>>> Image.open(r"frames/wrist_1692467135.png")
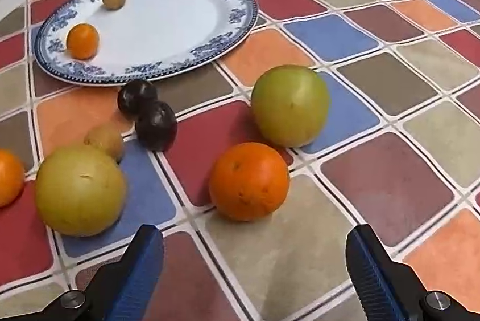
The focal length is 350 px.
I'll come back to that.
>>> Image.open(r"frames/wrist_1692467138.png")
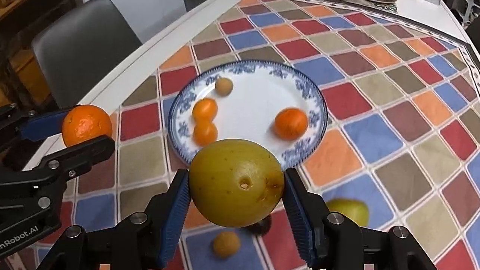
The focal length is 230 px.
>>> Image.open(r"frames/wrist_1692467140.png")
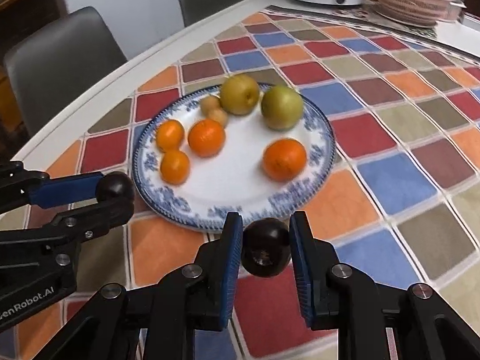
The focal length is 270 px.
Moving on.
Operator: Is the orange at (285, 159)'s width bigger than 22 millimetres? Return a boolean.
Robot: True
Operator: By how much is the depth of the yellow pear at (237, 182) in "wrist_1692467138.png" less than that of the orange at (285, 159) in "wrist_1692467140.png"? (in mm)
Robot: 145 millimetres
